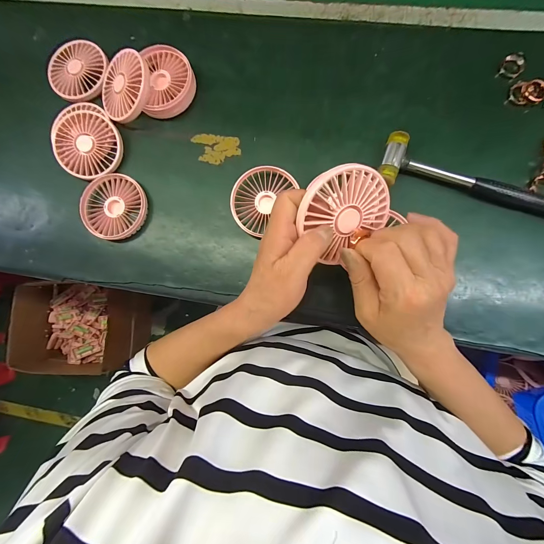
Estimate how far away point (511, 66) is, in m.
0.317
